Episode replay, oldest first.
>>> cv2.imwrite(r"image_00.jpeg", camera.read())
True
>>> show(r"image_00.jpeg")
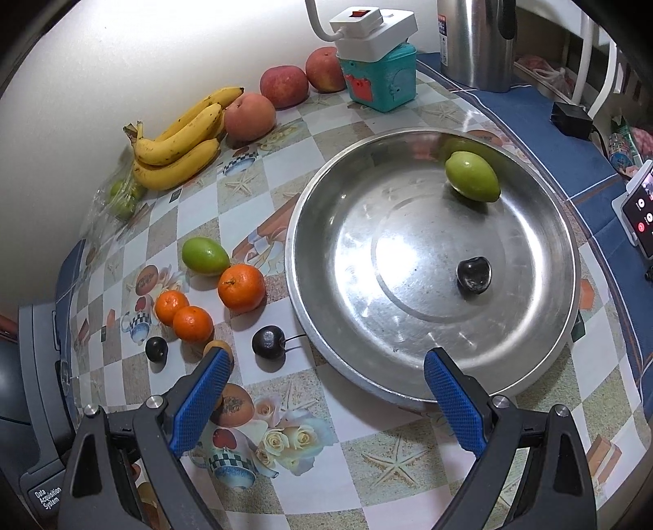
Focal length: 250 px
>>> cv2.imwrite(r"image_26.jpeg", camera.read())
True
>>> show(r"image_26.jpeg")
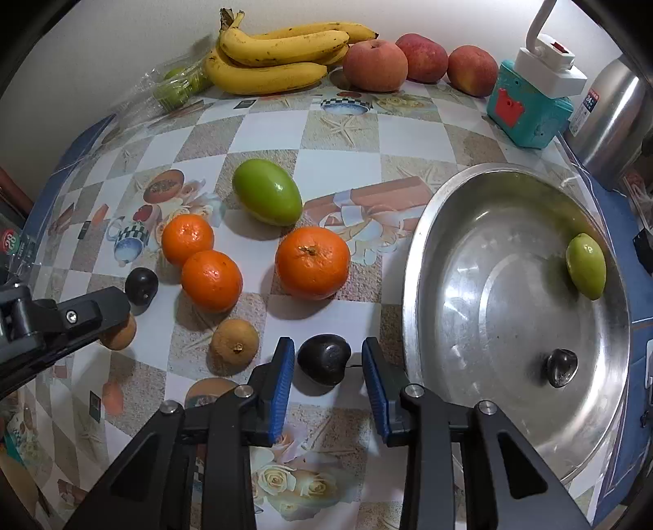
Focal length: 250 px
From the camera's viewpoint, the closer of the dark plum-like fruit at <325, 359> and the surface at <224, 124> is the dark plum-like fruit at <325, 359>.
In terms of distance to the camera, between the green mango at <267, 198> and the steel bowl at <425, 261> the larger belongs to the green mango.
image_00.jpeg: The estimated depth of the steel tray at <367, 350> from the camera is 6 inches.
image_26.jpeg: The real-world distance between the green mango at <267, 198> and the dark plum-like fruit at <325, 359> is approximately 4 inches.
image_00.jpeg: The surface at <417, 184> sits 8 inches from the camera.
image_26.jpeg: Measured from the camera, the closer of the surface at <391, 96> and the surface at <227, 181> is the surface at <227, 181>.
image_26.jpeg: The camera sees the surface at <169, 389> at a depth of 5 inches.
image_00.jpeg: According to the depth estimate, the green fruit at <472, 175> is 6 inches from the camera.
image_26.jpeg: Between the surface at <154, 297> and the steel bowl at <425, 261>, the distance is 7 inches.
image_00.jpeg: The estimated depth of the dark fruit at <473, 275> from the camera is 6 inches.
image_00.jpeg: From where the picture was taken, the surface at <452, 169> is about 7 inches away.
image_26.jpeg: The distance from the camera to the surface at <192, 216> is 6 inches.
